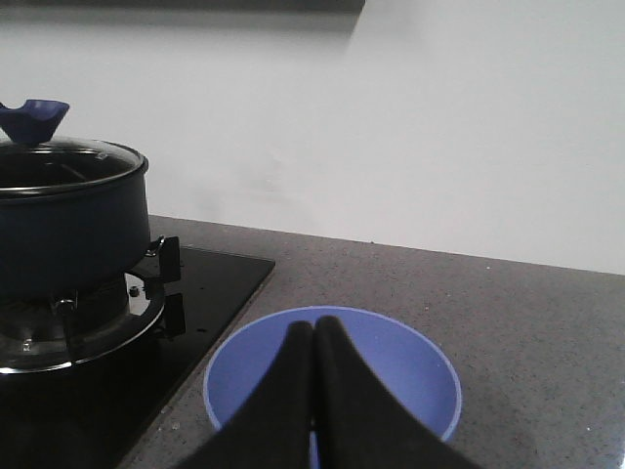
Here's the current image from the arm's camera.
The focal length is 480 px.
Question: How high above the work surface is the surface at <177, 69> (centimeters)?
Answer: 20.7 centimetres

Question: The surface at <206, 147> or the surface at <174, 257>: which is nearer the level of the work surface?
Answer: the surface at <174, 257>

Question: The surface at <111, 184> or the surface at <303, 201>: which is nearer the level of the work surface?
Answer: the surface at <303, 201>

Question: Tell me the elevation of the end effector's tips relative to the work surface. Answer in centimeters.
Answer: 18.6 centimetres

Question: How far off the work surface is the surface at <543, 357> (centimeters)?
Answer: 0.0 centimetres

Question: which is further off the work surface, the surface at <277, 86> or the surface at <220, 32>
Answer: the surface at <220, 32>

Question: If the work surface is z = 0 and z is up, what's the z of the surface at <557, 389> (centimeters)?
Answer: 0.0 centimetres

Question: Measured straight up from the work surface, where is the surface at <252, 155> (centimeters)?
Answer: 10.4 centimetres

